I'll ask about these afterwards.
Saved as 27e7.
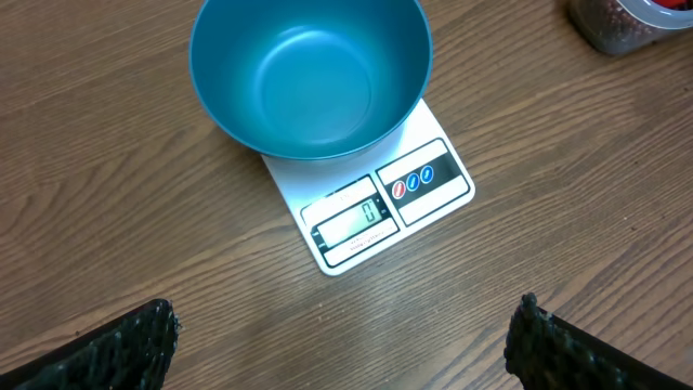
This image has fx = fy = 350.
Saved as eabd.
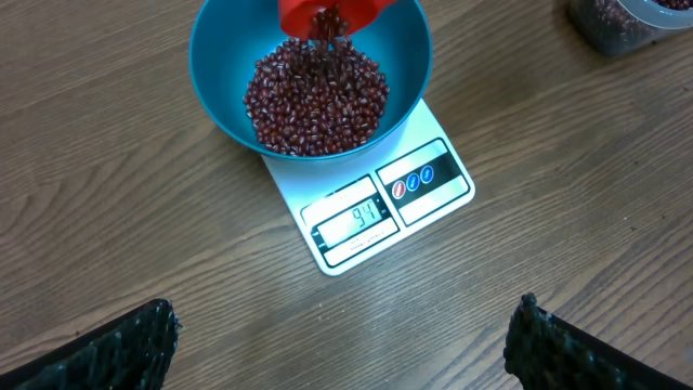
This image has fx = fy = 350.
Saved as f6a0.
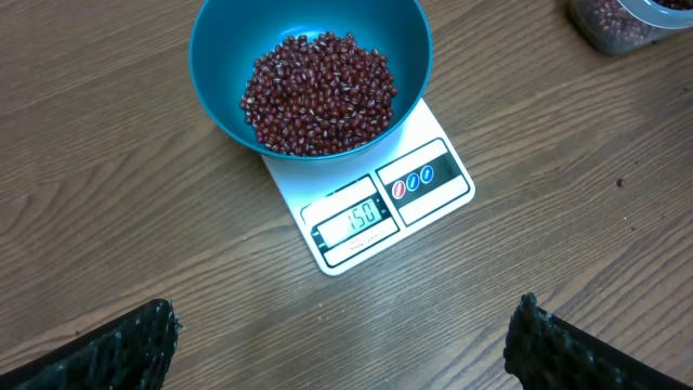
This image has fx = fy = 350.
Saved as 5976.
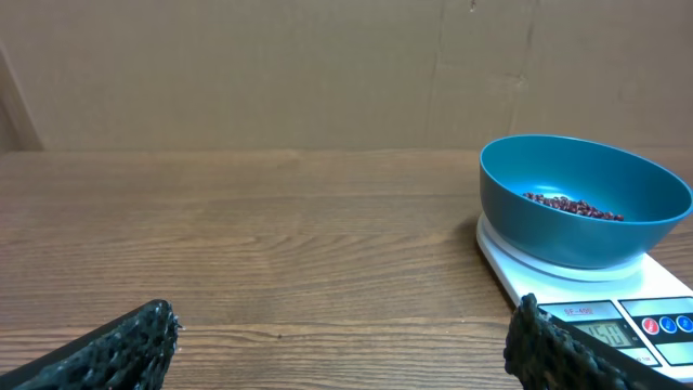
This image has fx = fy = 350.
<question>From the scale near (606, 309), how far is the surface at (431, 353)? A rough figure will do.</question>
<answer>0.15 metres.</answer>
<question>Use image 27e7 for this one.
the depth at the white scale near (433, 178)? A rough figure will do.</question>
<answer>0.31 metres.</answer>
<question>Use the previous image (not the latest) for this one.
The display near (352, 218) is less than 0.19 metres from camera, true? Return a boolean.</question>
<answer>False</answer>
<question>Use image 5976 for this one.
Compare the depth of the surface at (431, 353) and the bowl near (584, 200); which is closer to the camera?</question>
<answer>The surface at (431, 353).</answer>
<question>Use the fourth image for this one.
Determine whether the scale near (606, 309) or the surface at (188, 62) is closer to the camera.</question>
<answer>The scale near (606, 309).</answer>
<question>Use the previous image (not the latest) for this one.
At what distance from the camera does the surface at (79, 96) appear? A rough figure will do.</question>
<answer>0.34 metres.</answer>
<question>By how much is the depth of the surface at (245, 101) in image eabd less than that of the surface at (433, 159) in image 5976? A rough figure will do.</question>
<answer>0.27 metres.</answer>
